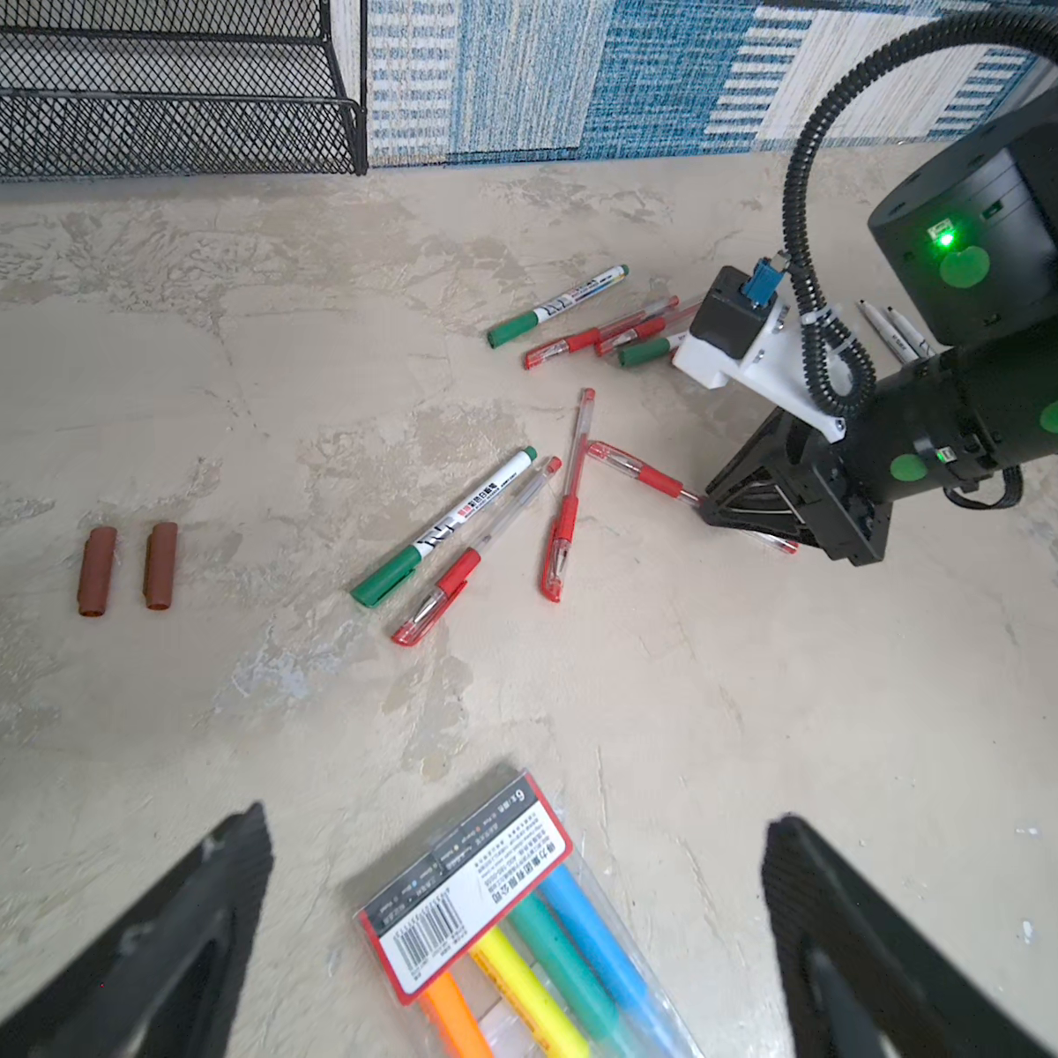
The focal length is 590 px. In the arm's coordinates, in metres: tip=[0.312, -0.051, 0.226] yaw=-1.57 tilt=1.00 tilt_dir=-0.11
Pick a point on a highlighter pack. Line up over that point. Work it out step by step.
Highlighter pack: pixel (504, 949)
Where the gripper would land: (433, 871)
Offset right in the image ≈ 0.032 m
Offset up in the image ≈ -0.028 m
Image right, in the arm's axes = (cos(yaw), sin(yaw)) = (cos(-1.57), sin(-1.57)) = (0.001, -1.000)
Image up, in the arm's axes = (-sin(yaw), cos(yaw)) = (1.000, 0.001)
Move = offset right * image right + offset up * image up = 0.032 * (0.001, -1.000) + (-0.028) * (1.000, 0.001) = (-0.028, -0.032) m
Target = tip + move = (0.312, -0.051) + (-0.028, -0.032) = (0.284, -0.083) m
Length of the move = sqrt((-0.028)^2 + (-0.032)^2) = 0.043 m
Already lined up (within 0.02 m)? 0.043 >= 0.02, so no
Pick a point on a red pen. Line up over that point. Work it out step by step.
Red pen: pixel (586, 402)
Where the gripper would land: (433, 871)
Offset right in the image ≈ 0.090 m
Offset up in the image ≈ 0.262 m
Image right, in the arm's axes = (cos(yaw), sin(yaw)) = (cos(-1.57), sin(-1.57)) = (0.001, -1.000)
Image up, in the arm's axes = (-sin(yaw), cos(yaw)) = (1.000, 0.001)
Move = offset right * image right + offset up * image up = 0.090 * (0.001, -1.000) + 0.262 * (1.000, 0.001) = (0.262, -0.090) m
Target = tip + move = (0.312, -0.051) + (0.262, -0.090) = (0.574, -0.141) m
Length of the move = sqrt(0.262^2 + (-0.090)^2) = 0.277 m
Already lined up (within 0.02 m)? 0.277 >= 0.02, so no
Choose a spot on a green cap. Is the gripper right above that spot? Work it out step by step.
Green cap: pixel (375, 589)
Where the gripper would land: (433, 871)
Offset right in the image ≈ -0.038 m
Offset up in the image ≈ 0.123 m
Image right, in the arm's axes = (cos(yaw), sin(yaw)) = (cos(-1.57), sin(-1.57)) = (0.001, -1.000)
Image up, in the arm's axes = (-sin(yaw), cos(yaw)) = (1.000, 0.001)
Move = offset right * image right + offset up * image up = -0.038 * (0.001, -1.000) + 0.123 * (1.000, 0.001) = (0.123, 0.038) m
Target = tip + move = (0.312, -0.051) + (0.123, 0.038) = (0.435, -0.013) m
Length of the move = sqrt(0.123^2 + 0.038^2) = 0.129 m
Lined up (within 0.02 m)? 0.129 >= 0.02, so no
